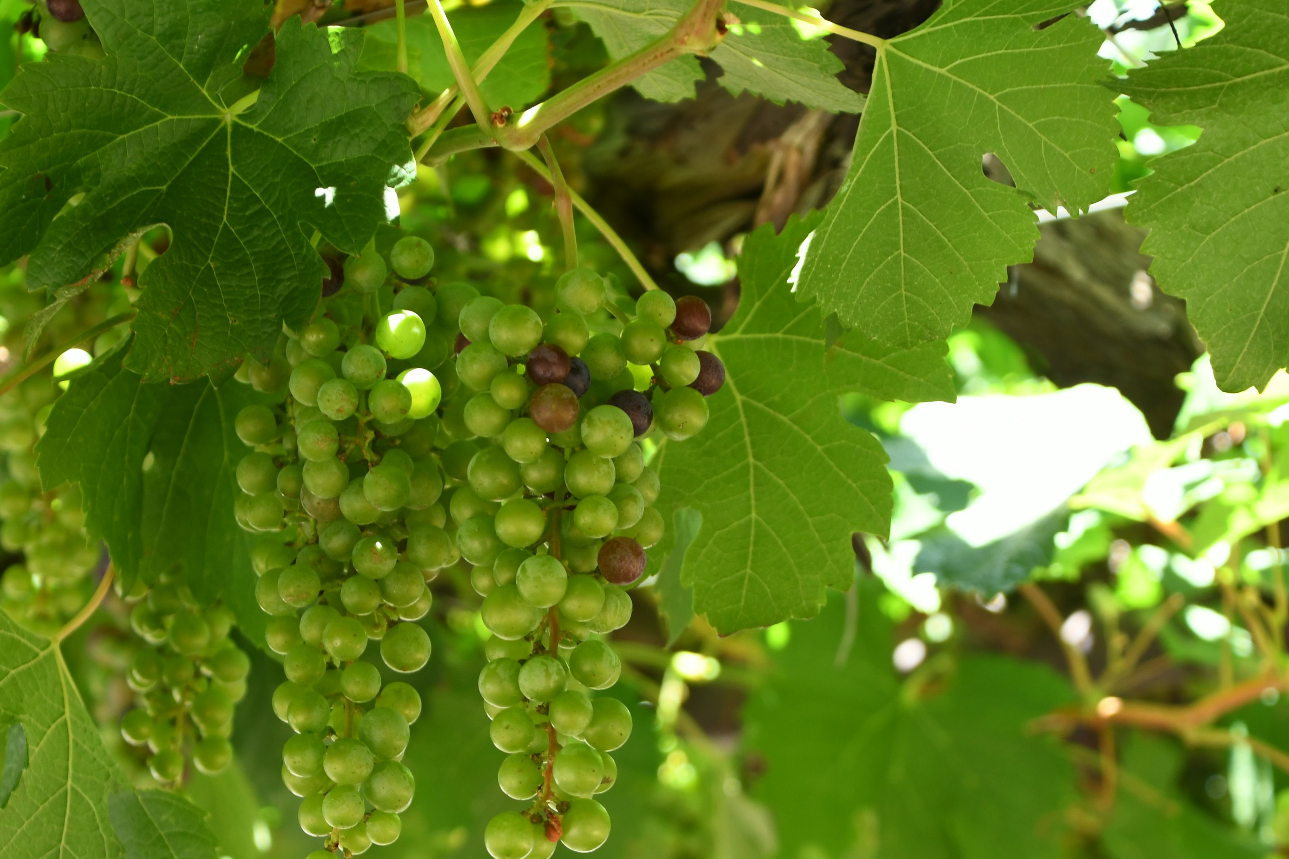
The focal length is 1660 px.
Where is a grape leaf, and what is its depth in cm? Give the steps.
Position in the image: (776, 455)
Opposite edges: (766, 625), (786, 226)
Size in pixels = √((786 − 766)² + (625 − 226)²) = 400 px
Real size ≈ 11.1 cm
Distance = focal length × real size / size in pixels = 1660 × 11.1 / 400 = 46.1 cm
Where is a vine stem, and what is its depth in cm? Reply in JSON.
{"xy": [5, 386], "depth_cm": 43.7}
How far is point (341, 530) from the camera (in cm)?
40.8
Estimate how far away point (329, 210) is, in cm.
40.3
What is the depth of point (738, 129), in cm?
66.7
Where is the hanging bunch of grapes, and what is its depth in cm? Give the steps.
Position in the image: (183, 681)
Opposite edges: (180, 576), (180, 782)
Size in pixels = 782 − 576 = 206 px
Real size ≈ 6.2 cm
Distance = focal length × real size / size in pixels = 1660 × 6.2 / 206 = 50.0 cm
